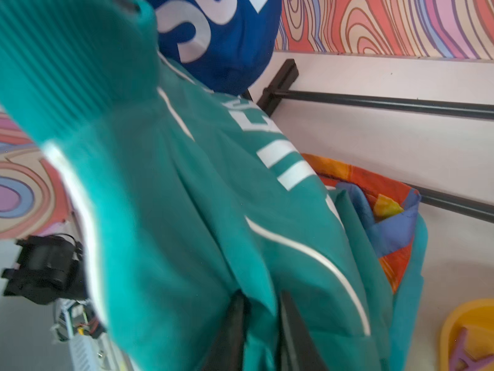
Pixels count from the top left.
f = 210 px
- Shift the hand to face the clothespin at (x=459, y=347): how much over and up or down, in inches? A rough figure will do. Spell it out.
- Right: eight inches, then down: six inches
